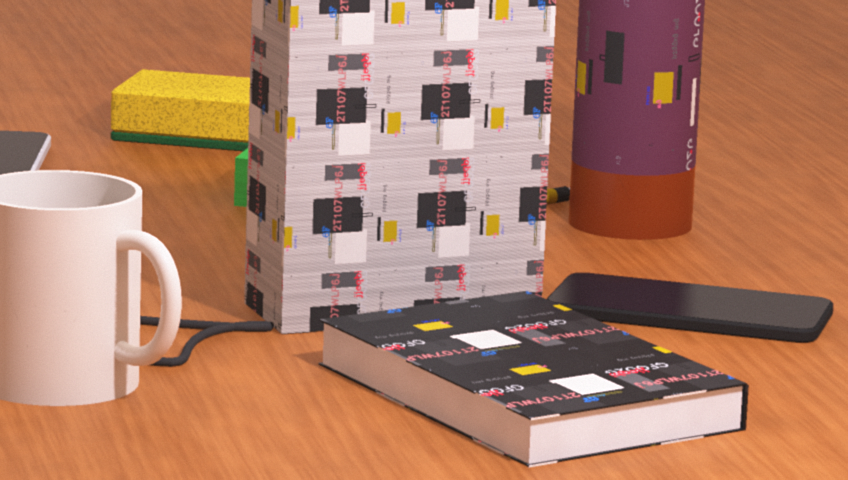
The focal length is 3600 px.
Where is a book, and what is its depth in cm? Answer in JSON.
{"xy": [533, 377], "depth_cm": 179.8}
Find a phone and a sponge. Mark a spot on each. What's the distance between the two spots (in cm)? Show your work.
Phone: at (695, 307), depth ≈ 200.1 cm
Sponge: at (182, 110), depth ≈ 236.8 cm
Difference in the image plane ≈ 33.3 cm
Depth difference = 236.8 − 200.1 = 36.7 cm
Straight-line distance = √(difference in the image plane² + depth difference²) = √(33.3² + 36.7²) = 49.6 cm
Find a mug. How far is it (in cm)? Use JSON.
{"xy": [76, 288], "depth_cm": 179.3}
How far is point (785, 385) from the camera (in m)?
1.888
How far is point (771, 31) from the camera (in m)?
2.841
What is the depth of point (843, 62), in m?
2.731
